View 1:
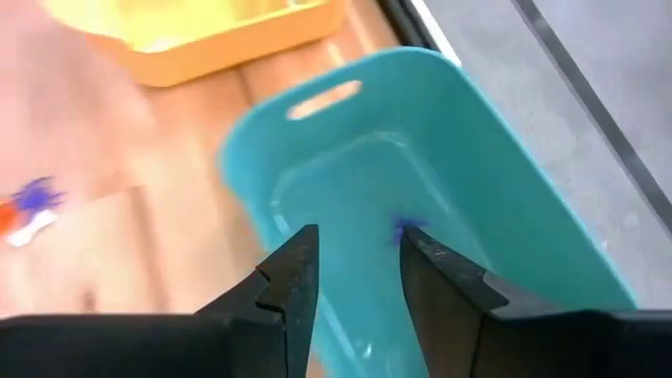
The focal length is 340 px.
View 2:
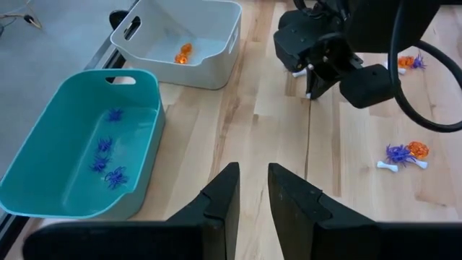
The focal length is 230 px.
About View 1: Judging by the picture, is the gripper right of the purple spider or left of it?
right

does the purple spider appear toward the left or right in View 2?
right

